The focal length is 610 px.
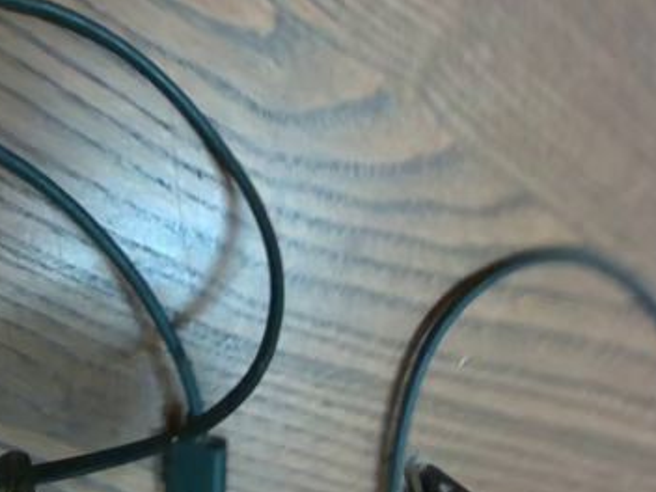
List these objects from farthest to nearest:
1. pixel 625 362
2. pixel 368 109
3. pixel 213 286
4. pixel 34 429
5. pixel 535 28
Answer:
1. pixel 625 362
2. pixel 535 28
3. pixel 368 109
4. pixel 213 286
5. pixel 34 429

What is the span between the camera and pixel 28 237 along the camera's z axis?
0.429 feet

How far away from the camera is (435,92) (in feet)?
0.607

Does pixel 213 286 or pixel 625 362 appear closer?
pixel 213 286

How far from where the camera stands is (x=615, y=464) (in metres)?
0.236

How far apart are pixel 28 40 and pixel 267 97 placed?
5.9cm

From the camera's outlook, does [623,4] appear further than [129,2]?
Yes

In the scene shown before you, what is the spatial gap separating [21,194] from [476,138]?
0.132 metres

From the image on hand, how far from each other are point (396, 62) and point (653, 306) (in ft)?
0.449

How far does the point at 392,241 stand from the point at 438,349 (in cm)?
3.8

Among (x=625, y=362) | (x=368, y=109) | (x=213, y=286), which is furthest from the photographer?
(x=625, y=362)

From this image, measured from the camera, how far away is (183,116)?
0.485 ft

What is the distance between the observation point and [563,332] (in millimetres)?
218

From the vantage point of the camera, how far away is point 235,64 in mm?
154

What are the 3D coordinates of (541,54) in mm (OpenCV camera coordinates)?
(65, -59, 204)

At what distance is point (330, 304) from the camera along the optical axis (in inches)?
6.76

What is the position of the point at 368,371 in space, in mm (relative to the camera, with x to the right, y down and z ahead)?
(11, 37, 180)

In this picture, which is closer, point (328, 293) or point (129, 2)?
point (129, 2)

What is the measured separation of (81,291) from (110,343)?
15 mm

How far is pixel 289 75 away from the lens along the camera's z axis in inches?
6.36

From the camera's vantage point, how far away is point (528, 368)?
21.1 cm

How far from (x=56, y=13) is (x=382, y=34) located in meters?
0.088

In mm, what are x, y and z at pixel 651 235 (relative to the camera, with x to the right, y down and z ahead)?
(113, -3, 236)
